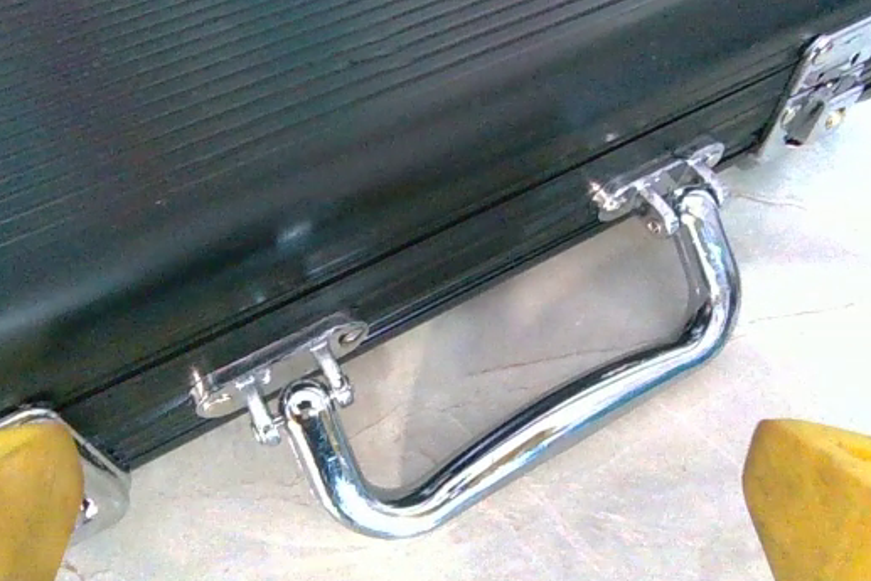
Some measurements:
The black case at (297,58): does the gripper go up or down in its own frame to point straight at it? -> up
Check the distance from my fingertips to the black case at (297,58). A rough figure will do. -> 8 centimeters
